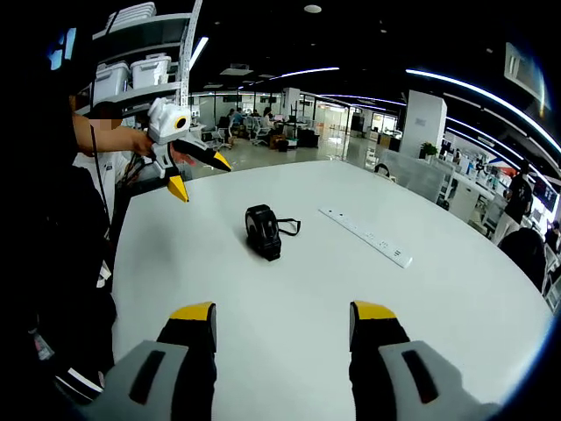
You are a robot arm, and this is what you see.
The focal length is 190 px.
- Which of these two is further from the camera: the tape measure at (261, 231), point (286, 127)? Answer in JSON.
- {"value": "point (286, 127)"}
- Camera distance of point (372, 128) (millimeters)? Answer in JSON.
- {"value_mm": 4963}
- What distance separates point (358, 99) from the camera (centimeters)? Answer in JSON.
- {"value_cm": 479.2}
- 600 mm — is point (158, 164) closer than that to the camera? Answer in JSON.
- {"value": true}
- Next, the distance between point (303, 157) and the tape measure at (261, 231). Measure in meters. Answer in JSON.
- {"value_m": 3.934}
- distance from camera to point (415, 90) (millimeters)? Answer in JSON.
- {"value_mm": 3248}
